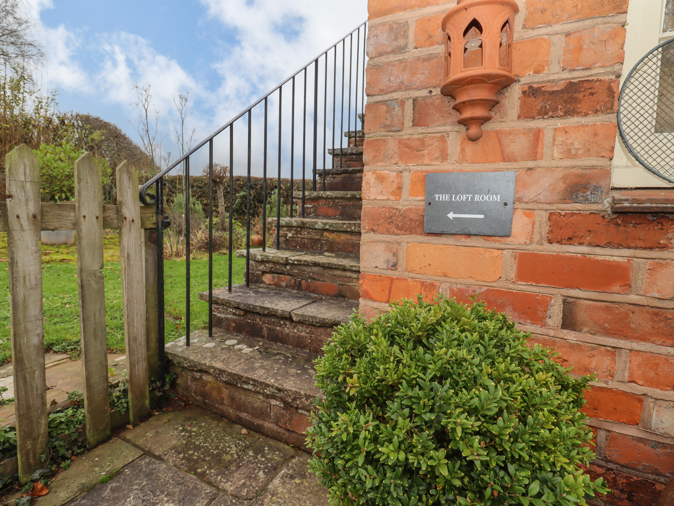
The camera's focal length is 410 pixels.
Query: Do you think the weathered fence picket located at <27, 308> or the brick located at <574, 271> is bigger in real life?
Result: the weathered fence picket
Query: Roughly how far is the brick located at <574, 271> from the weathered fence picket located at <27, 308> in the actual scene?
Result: 1.297 metres
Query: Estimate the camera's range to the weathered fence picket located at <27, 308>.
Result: 1.022 metres
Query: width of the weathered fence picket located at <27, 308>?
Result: 0.074 metres
